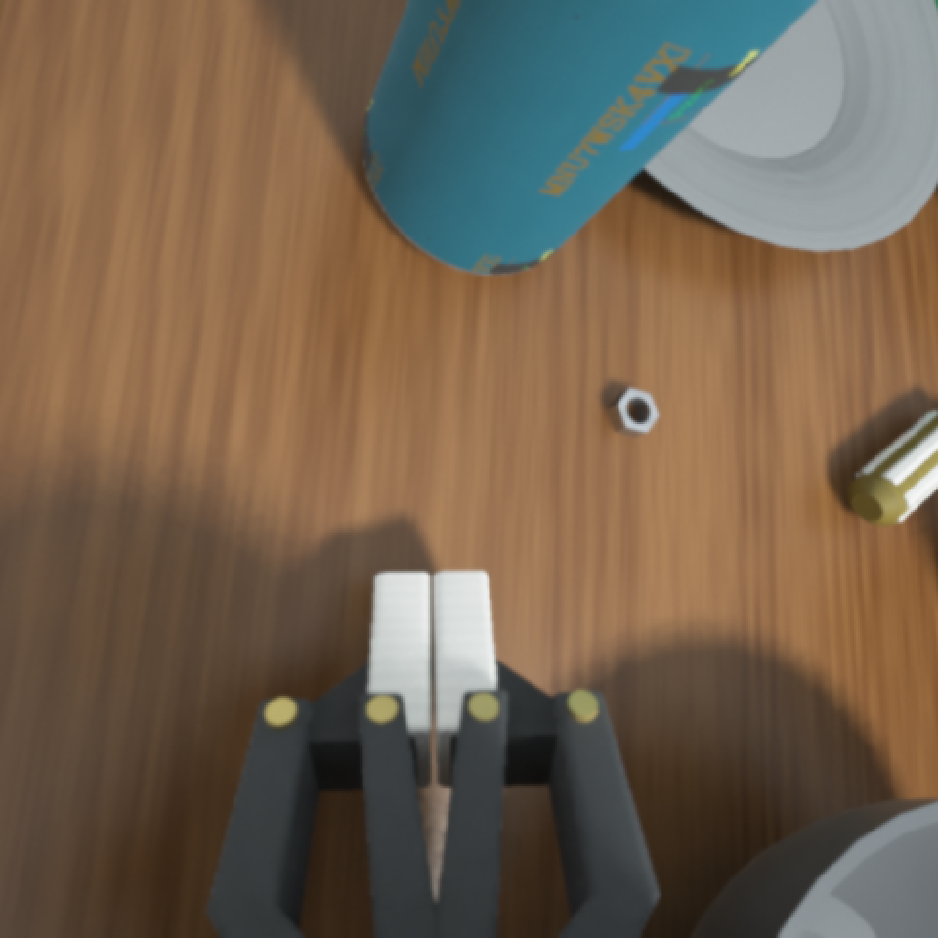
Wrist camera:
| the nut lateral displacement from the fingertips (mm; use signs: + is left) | -51 |
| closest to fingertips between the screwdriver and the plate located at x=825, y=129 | screwdriver |
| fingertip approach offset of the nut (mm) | 50 |
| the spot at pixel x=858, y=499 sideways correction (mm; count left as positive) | -109 |
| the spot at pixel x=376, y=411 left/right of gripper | left |
